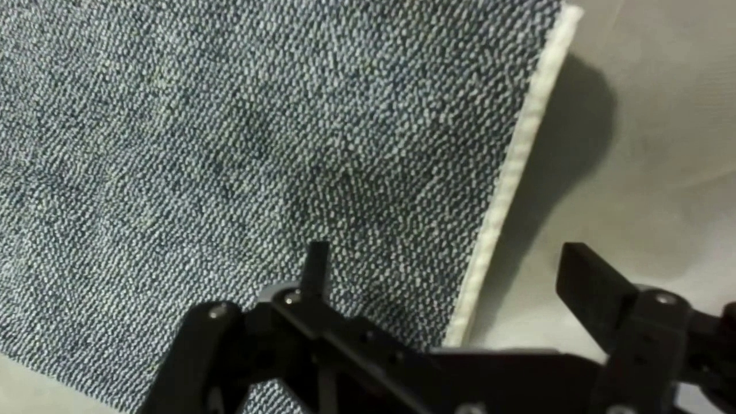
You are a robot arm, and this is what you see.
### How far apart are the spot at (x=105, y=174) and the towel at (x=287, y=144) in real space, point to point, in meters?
My estimate is 0.098 m.

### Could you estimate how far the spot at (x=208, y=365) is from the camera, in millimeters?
About 88 mm from the camera.

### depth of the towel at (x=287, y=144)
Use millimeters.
That's 183 mm.

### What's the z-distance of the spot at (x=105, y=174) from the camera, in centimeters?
I'd estimate 20.8 cm.

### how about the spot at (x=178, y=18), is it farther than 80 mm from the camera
yes

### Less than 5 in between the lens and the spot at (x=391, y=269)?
no

